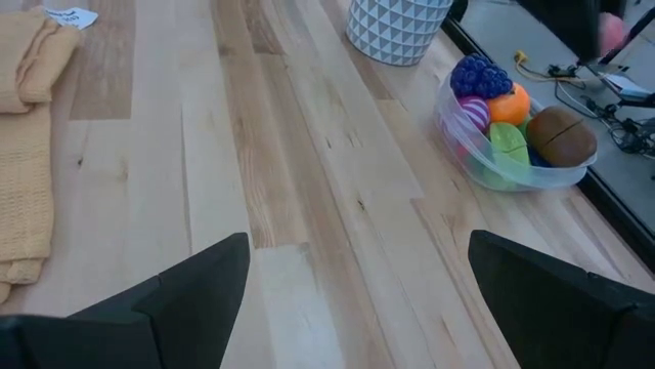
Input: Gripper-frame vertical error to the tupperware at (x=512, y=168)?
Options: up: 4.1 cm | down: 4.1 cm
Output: down: 4.1 cm
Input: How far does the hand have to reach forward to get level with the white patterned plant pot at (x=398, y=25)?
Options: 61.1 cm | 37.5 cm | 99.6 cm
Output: 37.5 cm
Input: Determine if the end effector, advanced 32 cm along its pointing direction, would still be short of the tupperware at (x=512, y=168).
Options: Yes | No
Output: No
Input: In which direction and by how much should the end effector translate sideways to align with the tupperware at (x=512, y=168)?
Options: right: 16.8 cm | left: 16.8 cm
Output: right: 16.8 cm
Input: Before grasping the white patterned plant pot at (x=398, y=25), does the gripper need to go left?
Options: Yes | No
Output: No
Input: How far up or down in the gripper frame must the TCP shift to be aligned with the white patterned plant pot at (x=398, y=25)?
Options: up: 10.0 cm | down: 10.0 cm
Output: up: 10.0 cm
